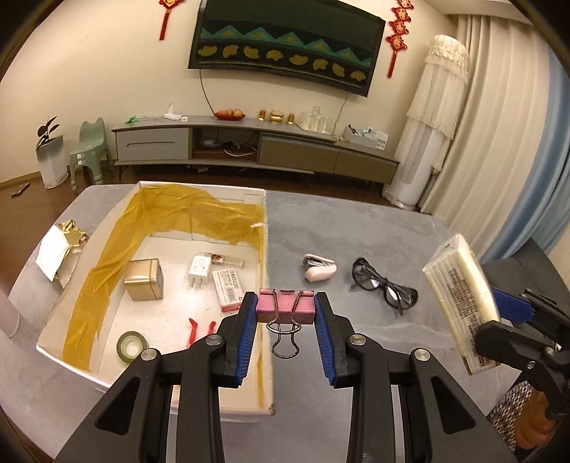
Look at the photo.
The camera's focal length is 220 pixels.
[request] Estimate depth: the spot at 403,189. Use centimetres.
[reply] 173.1
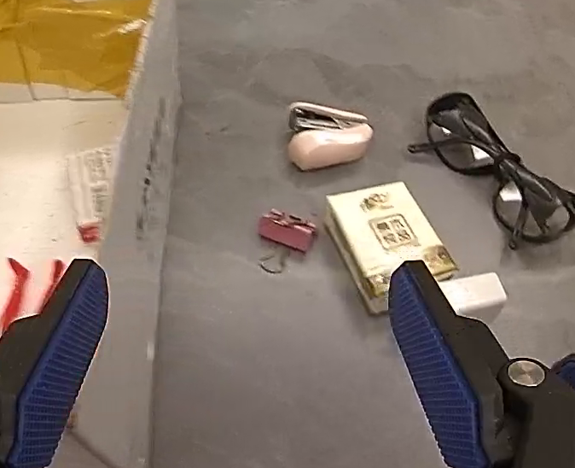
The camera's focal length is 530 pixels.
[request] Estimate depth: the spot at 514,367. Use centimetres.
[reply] 8.5
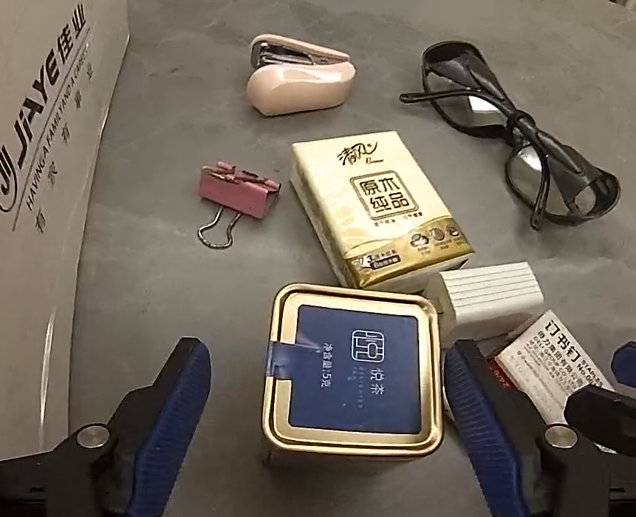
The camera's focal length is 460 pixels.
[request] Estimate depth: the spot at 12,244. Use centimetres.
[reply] 10.9
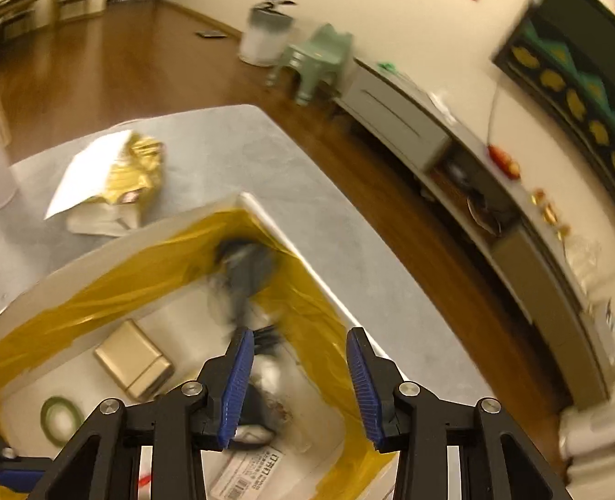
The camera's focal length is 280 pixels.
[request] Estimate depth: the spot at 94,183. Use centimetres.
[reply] 22.2
